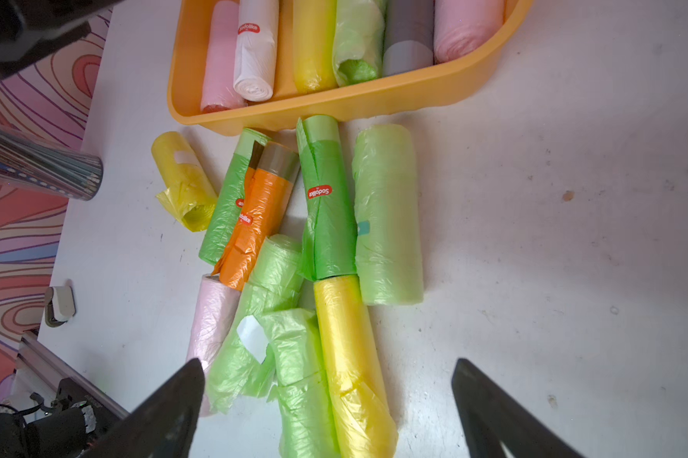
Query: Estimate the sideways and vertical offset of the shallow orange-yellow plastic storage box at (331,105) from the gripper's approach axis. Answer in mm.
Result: 1 millimeter right, 74 millimeters up
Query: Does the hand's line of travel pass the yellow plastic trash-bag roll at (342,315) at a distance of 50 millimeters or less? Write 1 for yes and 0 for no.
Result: 0
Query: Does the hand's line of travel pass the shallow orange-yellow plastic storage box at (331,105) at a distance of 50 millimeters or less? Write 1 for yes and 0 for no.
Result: 0
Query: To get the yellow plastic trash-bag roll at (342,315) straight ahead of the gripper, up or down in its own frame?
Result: Down
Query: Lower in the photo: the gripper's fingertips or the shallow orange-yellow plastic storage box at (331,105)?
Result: The gripper's fingertips
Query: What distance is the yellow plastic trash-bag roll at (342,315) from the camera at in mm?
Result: Approximately 217 millimeters
